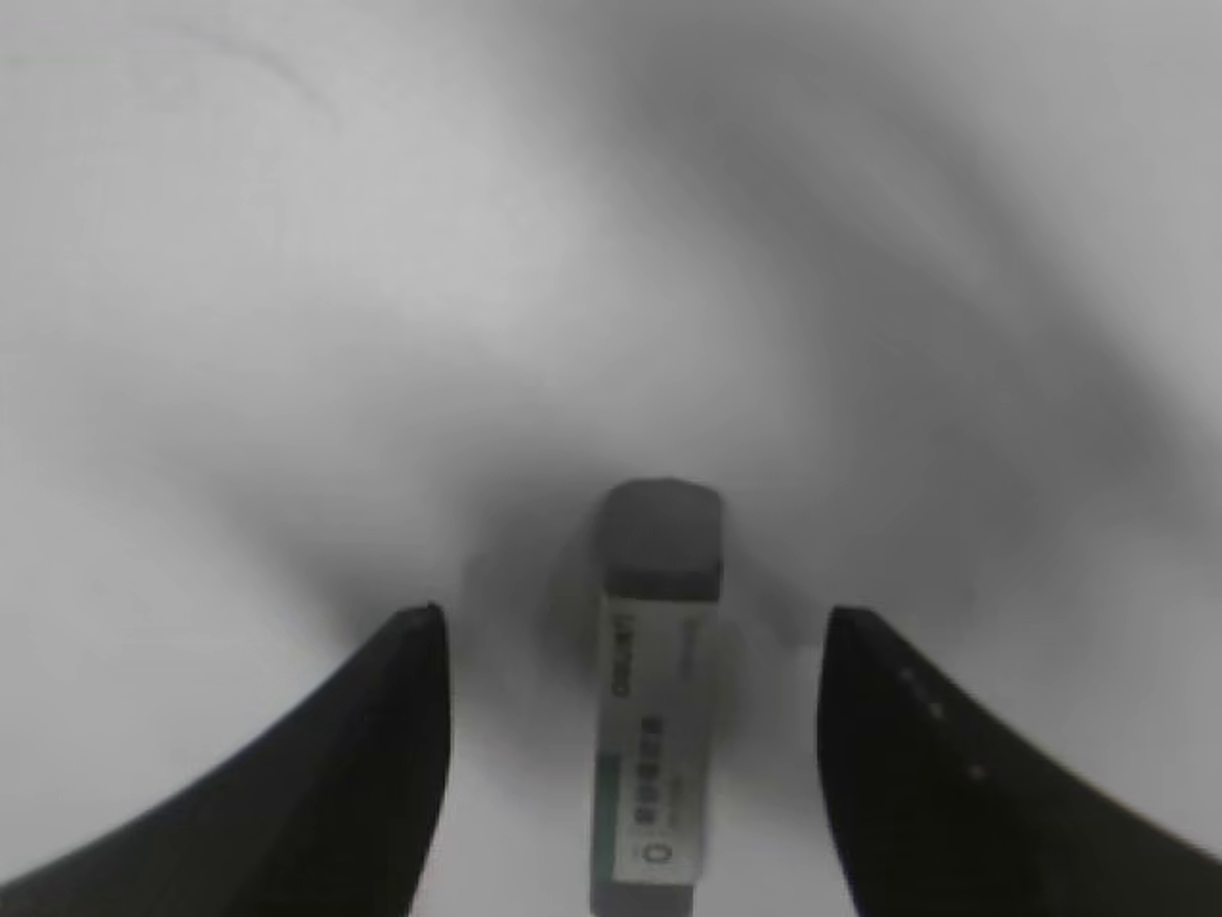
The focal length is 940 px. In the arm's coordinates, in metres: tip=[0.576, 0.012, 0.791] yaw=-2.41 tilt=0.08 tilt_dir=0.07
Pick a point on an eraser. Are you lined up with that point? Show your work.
Eraser: at (655, 700)
Where the gripper would land: (630, 651)
Gap right in the image ≈ 0.003 m
Gap up in the image ≈ -0.008 m
Image right, in the arm's axes = (cos(yaw), sin(yaw)) = (cos(-2.41), sin(-2.41)) = (-0.744, -0.668)
Image up, in the arm's axes = (-sin(yaw), cos(yaw)) = (0.668, -0.744)
Move = gap right × image right + gap up × image up = 0.003 × (-0.744, -0.668) + (-0.008) × (0.668, -0.744) = (-0.008, 0.004) m
New position = tip + move = (0.576, 0.012) + (-0.008, 0.004) = (0.568, 0.016) m
Distance to move = √((-0.008)² + 0.004²) = 0.009 m
Lined up (within 0.02 m)? 0.009 < 0.02, so yes
